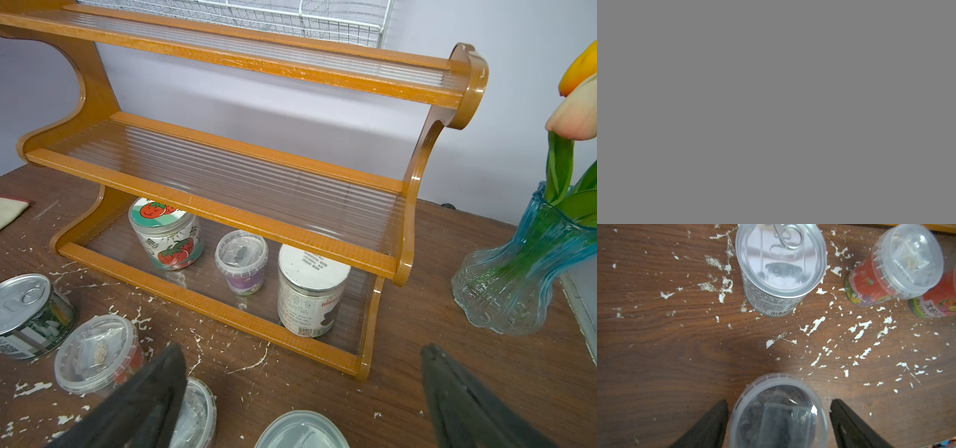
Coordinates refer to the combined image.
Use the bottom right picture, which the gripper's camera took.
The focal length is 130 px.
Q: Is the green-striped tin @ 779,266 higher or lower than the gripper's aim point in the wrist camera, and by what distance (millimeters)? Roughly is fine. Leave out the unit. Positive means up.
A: +88
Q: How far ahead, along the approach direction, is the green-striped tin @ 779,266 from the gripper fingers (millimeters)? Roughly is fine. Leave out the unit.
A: 52
